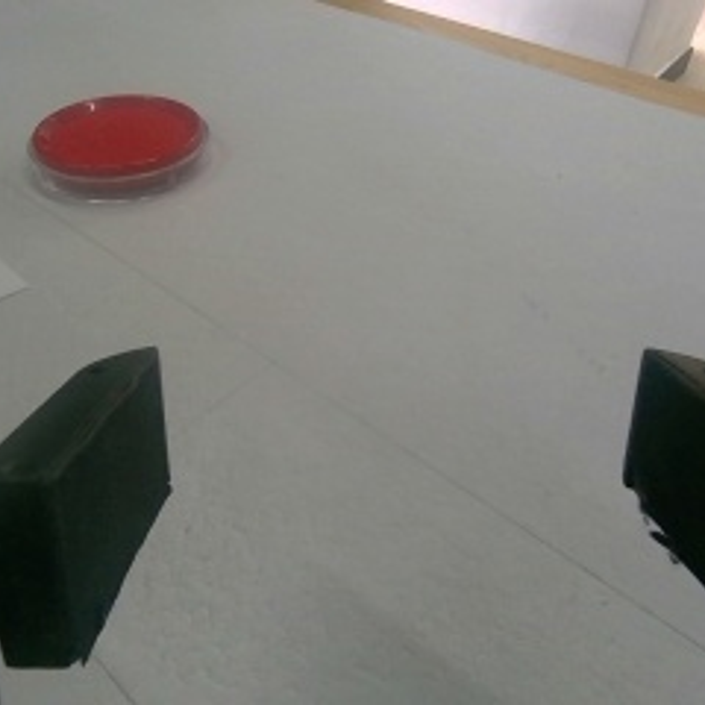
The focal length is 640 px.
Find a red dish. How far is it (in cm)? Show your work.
Location: (118, 142)
Edge pixels: (30, 153), (203, 138)
Size in the image = √((203 - 30)² + (153 - 138)²) = 174 px
Actual size ≈ 7.4 cm
Depth = focal length · actual size / size in the image = 640 · 7.4 / 174 = 27.2 cm
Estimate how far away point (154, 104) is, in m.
0.309
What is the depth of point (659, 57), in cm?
177.5
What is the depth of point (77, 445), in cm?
7.0
